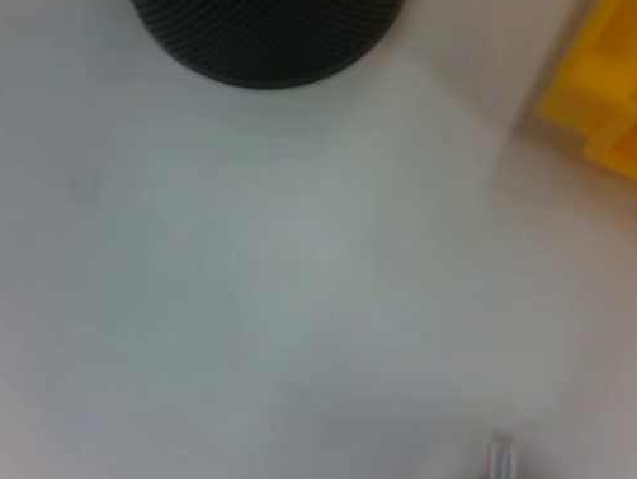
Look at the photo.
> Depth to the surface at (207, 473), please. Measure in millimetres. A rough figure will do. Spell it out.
one hundred ninety millimetres
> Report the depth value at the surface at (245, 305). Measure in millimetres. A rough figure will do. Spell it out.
one hundred ninety-seven millimetres
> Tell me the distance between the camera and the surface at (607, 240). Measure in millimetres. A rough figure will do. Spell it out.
one hundred ninety-nine millimetres
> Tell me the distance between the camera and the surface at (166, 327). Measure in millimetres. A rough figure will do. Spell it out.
one hundred ninety-six millimetres
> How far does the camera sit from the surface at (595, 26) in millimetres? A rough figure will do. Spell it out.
one hundred thirty-four millimetres
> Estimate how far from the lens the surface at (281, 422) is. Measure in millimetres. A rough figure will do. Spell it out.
one hundred ninety-two millimetres
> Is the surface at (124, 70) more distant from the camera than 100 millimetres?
yes
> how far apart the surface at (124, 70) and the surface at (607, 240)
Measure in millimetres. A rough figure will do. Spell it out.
one hundred thirty-four millimetres
